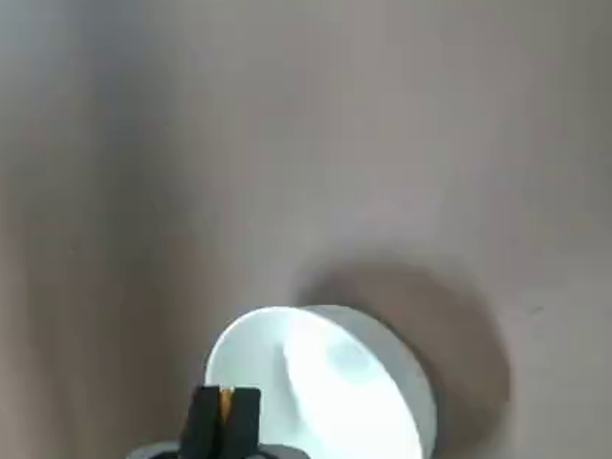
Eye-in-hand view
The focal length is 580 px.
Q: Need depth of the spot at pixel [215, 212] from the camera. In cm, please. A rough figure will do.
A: 34
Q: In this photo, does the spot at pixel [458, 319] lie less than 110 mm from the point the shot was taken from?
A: No
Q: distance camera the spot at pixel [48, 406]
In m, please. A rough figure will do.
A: 0.49
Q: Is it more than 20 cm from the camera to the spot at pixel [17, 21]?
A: Yes
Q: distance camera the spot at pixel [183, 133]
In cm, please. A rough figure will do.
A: 34
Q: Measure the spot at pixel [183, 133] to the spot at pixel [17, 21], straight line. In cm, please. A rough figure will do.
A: 20
